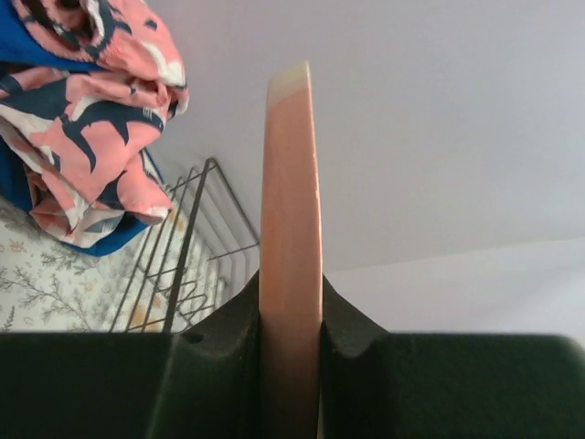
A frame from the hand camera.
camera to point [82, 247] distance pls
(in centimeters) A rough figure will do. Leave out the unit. 37
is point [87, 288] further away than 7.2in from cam Yes.
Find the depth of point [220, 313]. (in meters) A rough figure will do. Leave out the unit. 0.09
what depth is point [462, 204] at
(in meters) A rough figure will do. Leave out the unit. 0.70
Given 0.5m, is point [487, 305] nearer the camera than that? No.
